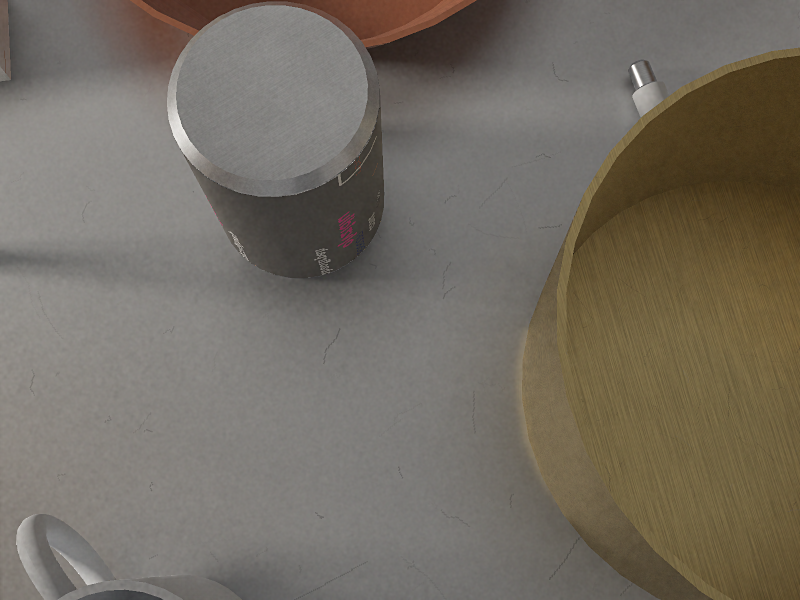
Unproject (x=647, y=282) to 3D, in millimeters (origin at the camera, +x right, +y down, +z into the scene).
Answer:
(109, -8, 428)

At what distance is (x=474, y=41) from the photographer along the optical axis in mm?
462

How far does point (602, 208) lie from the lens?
397 millimetres

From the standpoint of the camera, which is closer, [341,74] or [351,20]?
[341,74]

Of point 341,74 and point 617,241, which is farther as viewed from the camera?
point 617,241

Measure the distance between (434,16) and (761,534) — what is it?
0.257m

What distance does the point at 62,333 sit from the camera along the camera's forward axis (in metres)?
0.427

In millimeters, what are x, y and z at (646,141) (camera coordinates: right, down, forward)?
(88, -57, 350)

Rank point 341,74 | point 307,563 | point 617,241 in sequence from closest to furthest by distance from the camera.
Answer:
point 341,74 < point 307,563 < point 617,241

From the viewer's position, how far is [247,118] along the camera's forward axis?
33.3cm

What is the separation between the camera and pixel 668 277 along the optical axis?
1.407 ft

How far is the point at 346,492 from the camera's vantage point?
0.409 metres

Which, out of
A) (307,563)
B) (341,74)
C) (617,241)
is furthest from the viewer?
(617,241)

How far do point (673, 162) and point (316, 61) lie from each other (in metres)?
0.158

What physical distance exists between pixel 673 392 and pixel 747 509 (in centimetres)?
5.6

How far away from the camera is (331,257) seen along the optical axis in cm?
40.9

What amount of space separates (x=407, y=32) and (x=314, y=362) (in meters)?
0.146

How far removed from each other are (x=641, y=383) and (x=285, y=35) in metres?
0.207

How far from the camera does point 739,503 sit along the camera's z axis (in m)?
0.404

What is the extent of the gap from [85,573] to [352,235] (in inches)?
6.61

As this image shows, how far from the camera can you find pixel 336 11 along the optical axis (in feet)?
1.515

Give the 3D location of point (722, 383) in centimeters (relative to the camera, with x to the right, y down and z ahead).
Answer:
(13.8, 3.6, 41.7)
